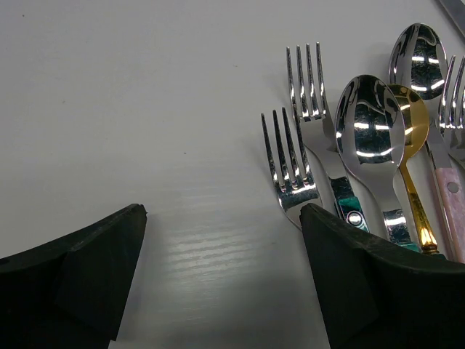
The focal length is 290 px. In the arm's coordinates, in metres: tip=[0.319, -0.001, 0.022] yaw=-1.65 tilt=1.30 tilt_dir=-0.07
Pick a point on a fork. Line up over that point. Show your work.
Fork: pixel (315, 121)
Going straight down, the gripper lands at: (224, 216)
Offset right in the picture ≈ 0.057 m
Offset up in the picture ≈ 0.060 m
Picture right, in the arm's axes = (cos(yaw), sin(yaw)) = (cos(-1.65), sin(-1.65)) = (-0.079, -0.997)
Picture up, in the arm's axes = (-sin(yaw), cos(yaw)) = (0.997, -0.079)
Move = offset right × picture right + offset up × picture up = 0.057 × (-0.079, -0.997) + 0.060 × (0.997, -0.079) = (0.055, -0.062) m
Target = tip + move = (0.319, -0.001) + (0.055, -0.062) = (0.374, -0.063) m
Distance to move = √(0.055² + (-0.062)²) = 0.083 m
Lined up before the move (within 0.02 m)? 0.083 ≥ 0.02, so no
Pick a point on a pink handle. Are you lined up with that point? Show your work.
Pink handle: pixel (451, 189)
Going straight down, the gripper lands at: (224, 216)
Offset right in the picture ≈ 0.128 m
Offset up in the picture ≈ 0.012 m
Picture right, in the arm's axes = (cos(yaw), sin(yaw)) = (cos(-1.65), sin(-1.65)) = (-0.079, -0.997)
Picture up, in the arm's axes = (-sin(yaw), cos(yaw)) = (0.997, -0.079)
Move = offset right × picture right + offset up × picture up = 0.128 × (-0.079, -0.997) + 0.012 × (0.997, -0.079) = (0.002, -0.129) m
Target = tip + move = (0.319, -0.001) + (0.002, -0.129) = (0.321, -0.130) m
Distance to move = √(0.002² + (-0.129)²) = 0.129 m
Lined up (within 0.02 m)? 0.129 ≥ 0.02, so no
